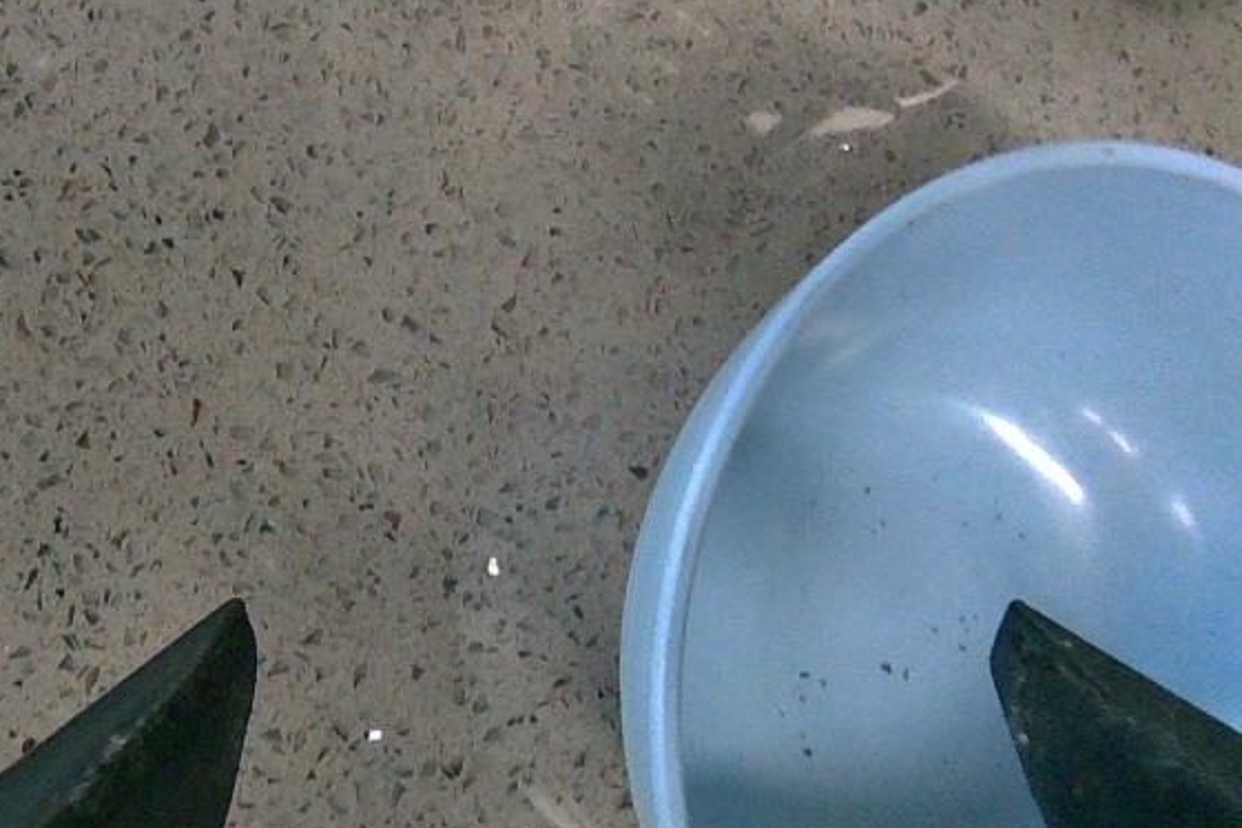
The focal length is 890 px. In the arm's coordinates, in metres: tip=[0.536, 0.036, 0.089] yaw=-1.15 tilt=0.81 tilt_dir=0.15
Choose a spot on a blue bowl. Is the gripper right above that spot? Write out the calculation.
Blue bowl: at (984, 412)
Where the gripper would land: (609, 633)
Gap right in the picture ≈ 0.081 m
Gap up in the picture ≈ 0.041 m
Picture right, in the arm's axes = (cos(yaw), sin(yaw)) = (cos(-1.15), sin(-1.15)) = (0.408, -0.913)
Picture up, in the arm's axes = (-sin(yaw), cos(yaw)) = (0.913, 0.408)
Move = gap right · picture right + gap up · picture up = 0.081 · (0.408, -0.913) + 0.041 · (0.913, 0.408) = (0.070, -0.057) m
New position = tip + move = (0.536, 0.036) + (0.070, -0.057) = (0.606, -0.021) m
Distance to move = √(0.070² + (-0.057)²) = 0.090 m
Lined up (within 0.02 m)? 0.090 ≥ 0.02, so no
